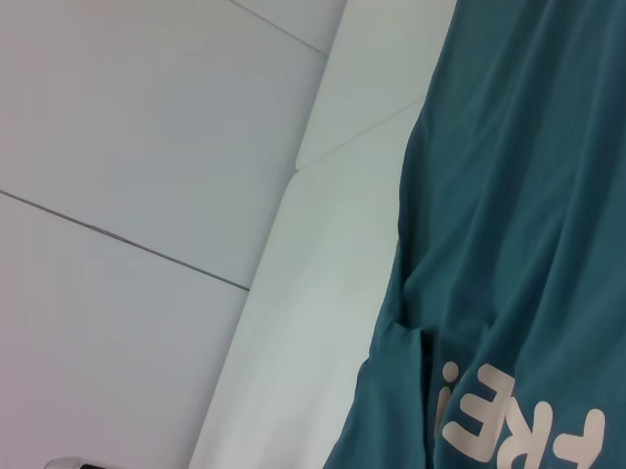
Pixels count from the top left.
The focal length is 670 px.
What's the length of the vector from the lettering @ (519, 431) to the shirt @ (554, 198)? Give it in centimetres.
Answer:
Just about 14.6cm.
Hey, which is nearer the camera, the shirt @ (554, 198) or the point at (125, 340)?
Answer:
Pretty sure it's the shirt @ (554, 198).
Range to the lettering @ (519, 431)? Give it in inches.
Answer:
14.4in or so.
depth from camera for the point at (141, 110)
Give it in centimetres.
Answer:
Looks like 94.4cm.
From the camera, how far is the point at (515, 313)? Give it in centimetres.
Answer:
About 39.6cm from the camera.
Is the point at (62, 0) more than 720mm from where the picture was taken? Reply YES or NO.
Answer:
YES
